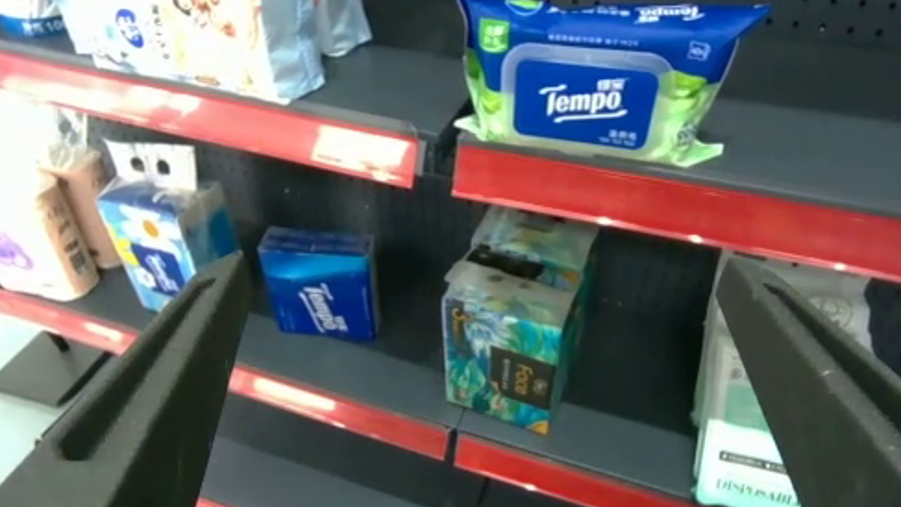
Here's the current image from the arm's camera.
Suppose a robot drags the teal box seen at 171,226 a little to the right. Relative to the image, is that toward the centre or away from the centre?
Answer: Toward the centre
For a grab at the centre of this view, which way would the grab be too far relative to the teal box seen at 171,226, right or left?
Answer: Right
